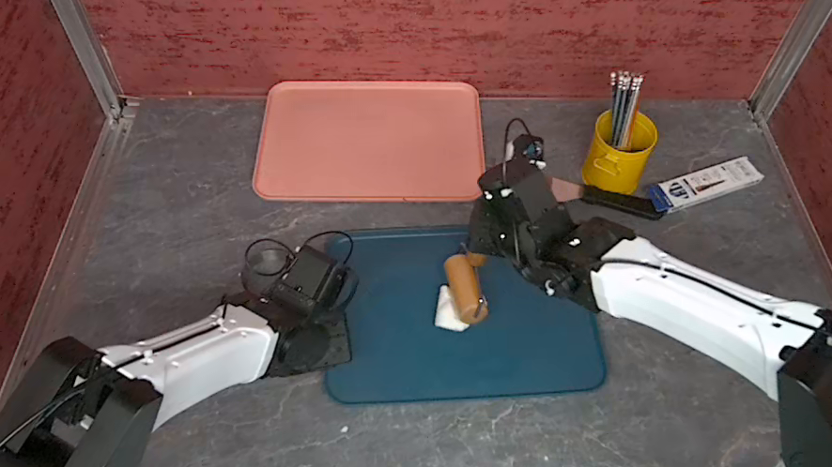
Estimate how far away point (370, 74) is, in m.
1.23
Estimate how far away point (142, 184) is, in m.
1.13
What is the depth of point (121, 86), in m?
1.25
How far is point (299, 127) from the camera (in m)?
1.19
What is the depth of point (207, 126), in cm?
120.8
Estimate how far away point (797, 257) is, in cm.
104.4
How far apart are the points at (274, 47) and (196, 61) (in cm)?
14.9
